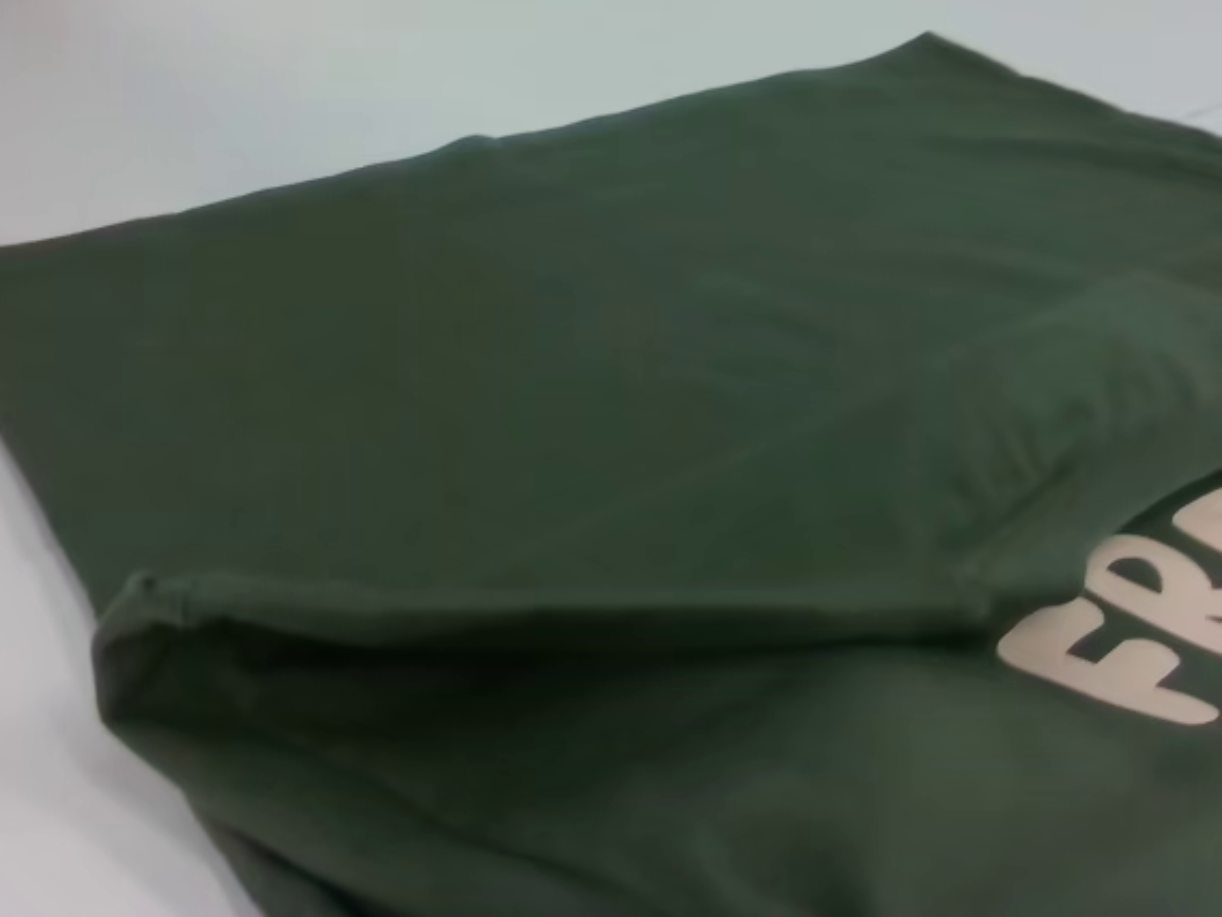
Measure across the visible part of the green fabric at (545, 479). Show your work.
True size ≈ 31.3 cm
Opposite edges: (28, 479), (1195, 479)
Size in the image = 1195 − 28 = 1167 px
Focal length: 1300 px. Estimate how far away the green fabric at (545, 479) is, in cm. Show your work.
Distance from the camera = focal length × true size / size in the image = 1300 × 31.3 / 1167 = 34.9 cm
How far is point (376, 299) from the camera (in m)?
0.448
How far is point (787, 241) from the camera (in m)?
0.486
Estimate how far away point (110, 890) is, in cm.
24.6
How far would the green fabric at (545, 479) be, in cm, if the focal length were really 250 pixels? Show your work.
Distance from the camera = focal length × true size / size in the image = 250 × 31.3 / 1167 = 6.7 cm
